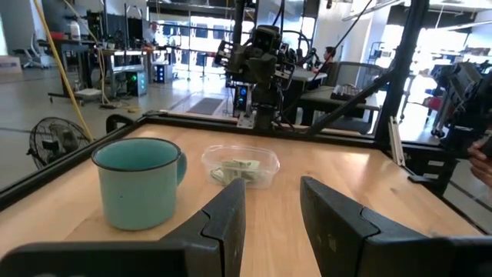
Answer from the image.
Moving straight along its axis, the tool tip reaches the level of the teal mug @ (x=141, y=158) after 25.7 centimeters.
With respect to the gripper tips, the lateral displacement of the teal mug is 17.8 centimeters to the left.
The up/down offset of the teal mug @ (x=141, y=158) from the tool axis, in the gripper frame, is 10.1 centimeters down.
